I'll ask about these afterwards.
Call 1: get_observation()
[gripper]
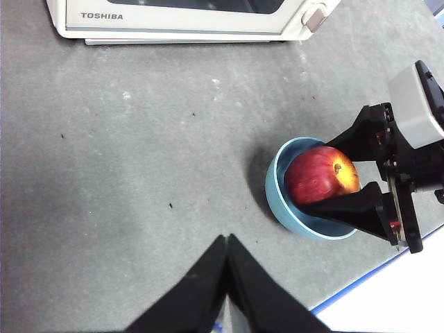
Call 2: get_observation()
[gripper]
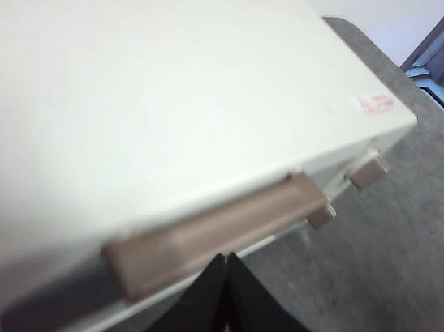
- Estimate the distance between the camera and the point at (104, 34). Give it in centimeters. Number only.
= 22.2
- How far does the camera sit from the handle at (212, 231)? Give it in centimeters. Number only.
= 18.1
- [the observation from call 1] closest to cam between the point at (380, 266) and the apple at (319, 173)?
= apple at (319, 173)
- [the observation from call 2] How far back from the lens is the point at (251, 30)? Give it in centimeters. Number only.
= 29.6
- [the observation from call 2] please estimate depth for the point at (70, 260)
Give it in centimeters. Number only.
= 15.3
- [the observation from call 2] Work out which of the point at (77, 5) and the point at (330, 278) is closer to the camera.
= point at (77, 5)
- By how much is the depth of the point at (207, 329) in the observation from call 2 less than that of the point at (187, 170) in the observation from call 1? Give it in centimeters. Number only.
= 26.9
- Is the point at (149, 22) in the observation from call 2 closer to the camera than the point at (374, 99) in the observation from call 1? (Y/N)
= Y
